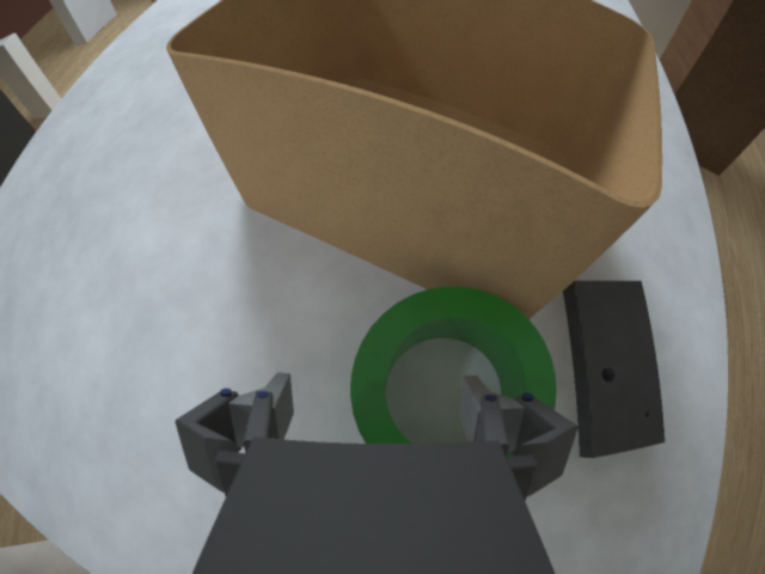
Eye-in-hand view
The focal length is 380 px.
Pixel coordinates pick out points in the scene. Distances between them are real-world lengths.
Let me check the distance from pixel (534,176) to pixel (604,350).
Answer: 6.3 in
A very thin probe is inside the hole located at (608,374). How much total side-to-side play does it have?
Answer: 0.4 in
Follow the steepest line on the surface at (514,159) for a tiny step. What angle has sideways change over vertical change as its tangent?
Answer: 0°
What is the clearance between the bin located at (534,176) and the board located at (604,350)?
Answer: 0.6 in
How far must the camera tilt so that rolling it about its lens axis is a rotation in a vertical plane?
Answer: 68°
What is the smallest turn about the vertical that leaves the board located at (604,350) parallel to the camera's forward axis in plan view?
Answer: 1°
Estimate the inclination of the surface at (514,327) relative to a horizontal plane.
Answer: 0°
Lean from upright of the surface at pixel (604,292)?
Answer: 90°
